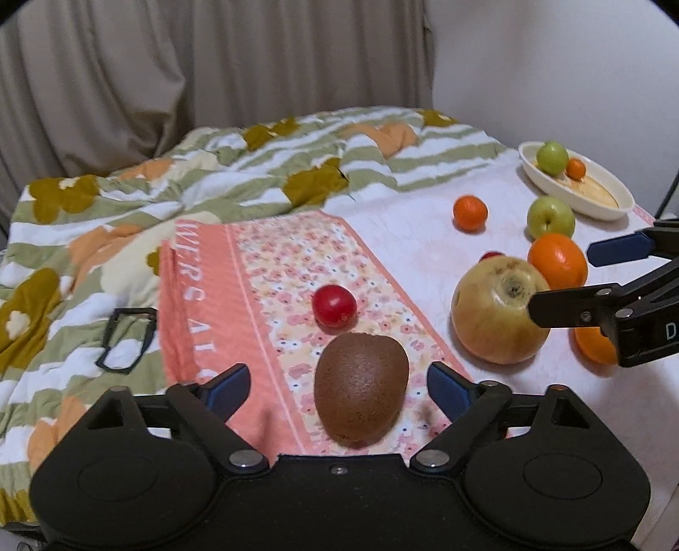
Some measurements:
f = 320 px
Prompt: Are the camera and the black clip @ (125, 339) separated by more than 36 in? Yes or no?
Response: No

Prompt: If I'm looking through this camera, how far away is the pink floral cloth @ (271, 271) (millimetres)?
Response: Approx. 273 mm

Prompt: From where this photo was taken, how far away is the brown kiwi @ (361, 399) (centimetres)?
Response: Approx. 15.7 cm

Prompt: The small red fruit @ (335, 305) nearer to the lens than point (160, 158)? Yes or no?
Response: Yes

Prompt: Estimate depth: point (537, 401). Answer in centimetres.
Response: Approx. 8.5 cm

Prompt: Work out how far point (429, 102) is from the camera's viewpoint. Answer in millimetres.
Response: Approx. 1304 mm

